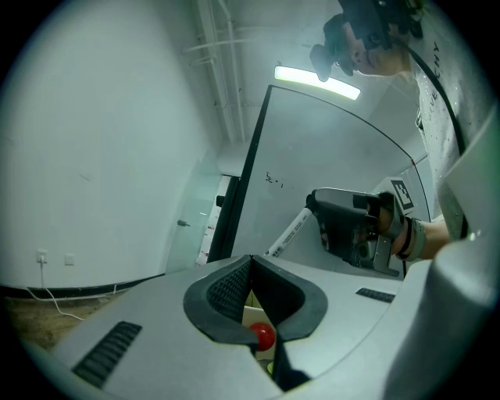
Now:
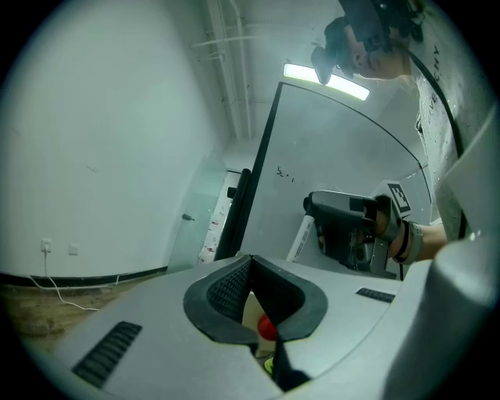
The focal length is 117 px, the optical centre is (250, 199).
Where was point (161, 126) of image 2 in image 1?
[153, 132]
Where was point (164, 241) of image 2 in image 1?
[160, 248]
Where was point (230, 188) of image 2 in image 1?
[218, 197]
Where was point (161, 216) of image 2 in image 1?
[156, 223]
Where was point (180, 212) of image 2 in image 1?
[175, 219]
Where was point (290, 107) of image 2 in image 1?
[279, 110]
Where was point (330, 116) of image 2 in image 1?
[320, 118]
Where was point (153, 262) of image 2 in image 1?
[150, 269]
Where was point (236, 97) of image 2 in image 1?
[228, 101]
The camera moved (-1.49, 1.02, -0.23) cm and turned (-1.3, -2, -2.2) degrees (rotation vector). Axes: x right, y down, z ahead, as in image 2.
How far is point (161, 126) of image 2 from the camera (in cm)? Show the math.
Match in image 1: (153, 132)
Lens distortion: too large to triangulate
Depth ≈ 111.3 cm
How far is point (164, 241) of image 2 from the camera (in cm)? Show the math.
Match in image 1: (160, 248)
Lens distortion: too large to triangulate
Depth ≈ 159.9 cm
